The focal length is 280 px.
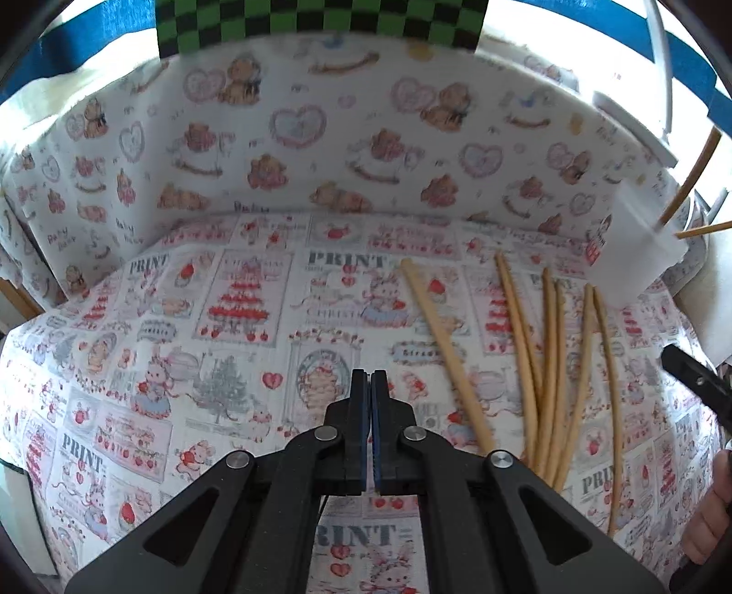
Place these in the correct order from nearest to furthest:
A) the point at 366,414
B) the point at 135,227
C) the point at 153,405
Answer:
the point at 366,414 < the point at 153,405 < the point at 135,227

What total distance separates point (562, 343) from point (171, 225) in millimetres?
322

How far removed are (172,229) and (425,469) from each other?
9.91 inches

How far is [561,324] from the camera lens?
173 mm

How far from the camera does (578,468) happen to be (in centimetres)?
11.5

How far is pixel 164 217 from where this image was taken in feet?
0.61

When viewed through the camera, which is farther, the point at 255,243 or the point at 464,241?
the point at 464,241

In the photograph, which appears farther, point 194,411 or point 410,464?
point 194,411

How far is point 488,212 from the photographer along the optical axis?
0.22 m

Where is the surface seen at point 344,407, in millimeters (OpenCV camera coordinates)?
(-7, 37, 96)

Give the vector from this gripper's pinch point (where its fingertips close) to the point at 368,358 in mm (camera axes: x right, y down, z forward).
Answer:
(2, -6, 21)

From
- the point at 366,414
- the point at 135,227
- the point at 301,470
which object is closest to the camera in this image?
the point at 301,470

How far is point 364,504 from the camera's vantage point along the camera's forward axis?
4.19 inches

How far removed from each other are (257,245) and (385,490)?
0.585ft

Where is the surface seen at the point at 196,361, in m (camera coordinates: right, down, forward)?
(-0.096, 0.032, 0.137)

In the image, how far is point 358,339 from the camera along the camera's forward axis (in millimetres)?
157

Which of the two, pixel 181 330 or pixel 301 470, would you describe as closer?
pixel 301 470

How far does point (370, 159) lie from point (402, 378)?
14.5 cm

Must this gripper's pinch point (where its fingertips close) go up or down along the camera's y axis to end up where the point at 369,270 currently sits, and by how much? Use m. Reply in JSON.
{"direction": "up", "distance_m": 0.058}

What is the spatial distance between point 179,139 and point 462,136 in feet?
0.65

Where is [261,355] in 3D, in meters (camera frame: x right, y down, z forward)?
(-0.057, 0.028, 0.145)

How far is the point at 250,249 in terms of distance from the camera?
189 millimetres

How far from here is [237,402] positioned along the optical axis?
0.13 meters

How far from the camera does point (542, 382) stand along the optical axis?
0.14 meters

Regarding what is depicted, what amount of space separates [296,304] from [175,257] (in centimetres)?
11.0

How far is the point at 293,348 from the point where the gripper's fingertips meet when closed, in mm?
44

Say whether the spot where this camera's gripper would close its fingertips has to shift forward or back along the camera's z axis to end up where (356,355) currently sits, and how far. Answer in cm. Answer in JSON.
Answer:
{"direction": "forward", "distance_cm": 2.1}
